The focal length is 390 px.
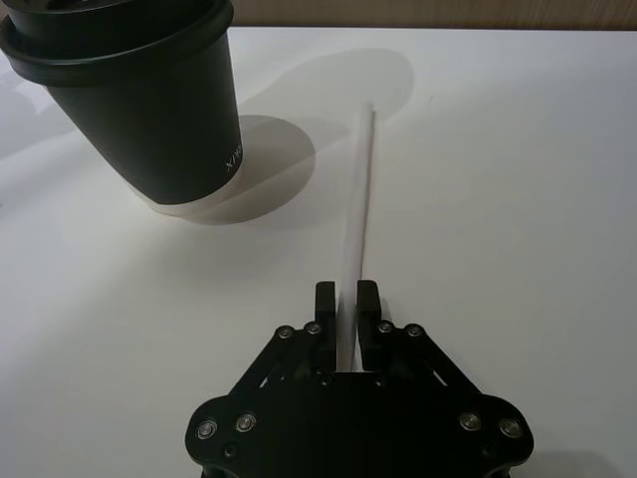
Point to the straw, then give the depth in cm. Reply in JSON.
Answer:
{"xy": [359, 209], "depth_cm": 21.0}

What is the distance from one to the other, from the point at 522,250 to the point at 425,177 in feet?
0.211

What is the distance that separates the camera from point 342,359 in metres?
0.169

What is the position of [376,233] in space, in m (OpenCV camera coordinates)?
(0.028, -0.002, 0.199)

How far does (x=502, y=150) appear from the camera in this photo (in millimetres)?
230

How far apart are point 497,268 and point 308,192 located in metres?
0.105

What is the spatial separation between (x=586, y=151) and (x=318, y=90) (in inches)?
6.87

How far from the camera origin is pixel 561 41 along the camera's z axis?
0.971 ft

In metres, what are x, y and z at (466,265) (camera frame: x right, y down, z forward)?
(0.069, 0.013, 0.184)

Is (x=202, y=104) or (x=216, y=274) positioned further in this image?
(x=216, y=274)

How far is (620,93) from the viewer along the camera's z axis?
0.256 metres

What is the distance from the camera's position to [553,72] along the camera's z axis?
274 millimetres

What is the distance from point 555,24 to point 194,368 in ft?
1.178

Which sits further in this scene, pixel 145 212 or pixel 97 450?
pixel 145 212

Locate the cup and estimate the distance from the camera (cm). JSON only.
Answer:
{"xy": [149, 109], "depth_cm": 15.3}

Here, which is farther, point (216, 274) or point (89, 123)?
point (216, 274)

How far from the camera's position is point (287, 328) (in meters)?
0.150

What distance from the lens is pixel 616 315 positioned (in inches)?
6.48

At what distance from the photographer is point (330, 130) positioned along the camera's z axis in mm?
251
